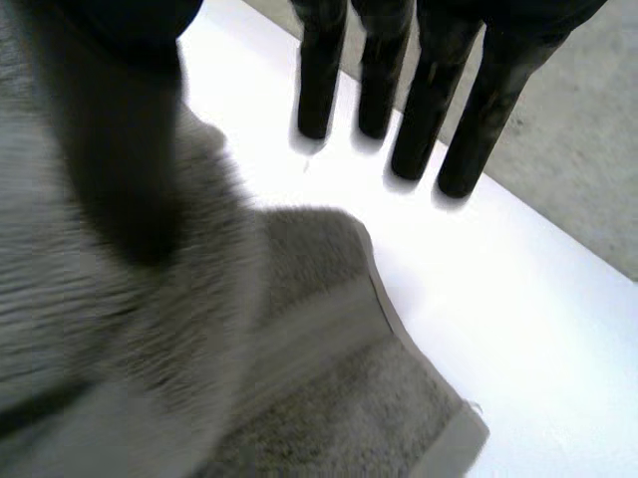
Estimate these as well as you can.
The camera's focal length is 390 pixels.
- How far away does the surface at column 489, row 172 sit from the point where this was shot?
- About 21.3 inches
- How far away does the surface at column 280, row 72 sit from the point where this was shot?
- About 20.1 inches
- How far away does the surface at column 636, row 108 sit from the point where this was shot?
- About 17.0 inches
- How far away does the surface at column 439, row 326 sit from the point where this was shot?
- About 12.6 inches
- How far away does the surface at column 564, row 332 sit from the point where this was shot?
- About 14.4 inches
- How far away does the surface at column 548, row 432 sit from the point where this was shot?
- About 11.7 inches
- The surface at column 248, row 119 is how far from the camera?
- About 16.4 inches
